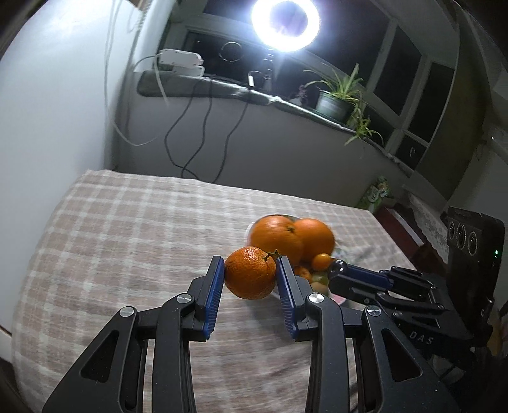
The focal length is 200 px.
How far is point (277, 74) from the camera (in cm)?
110.8
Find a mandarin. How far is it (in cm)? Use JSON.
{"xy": [250, 273], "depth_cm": 11.5}
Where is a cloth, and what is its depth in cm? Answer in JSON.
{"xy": [111, 241], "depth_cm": 21.0}
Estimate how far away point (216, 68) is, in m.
1.064
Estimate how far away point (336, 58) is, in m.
1.078
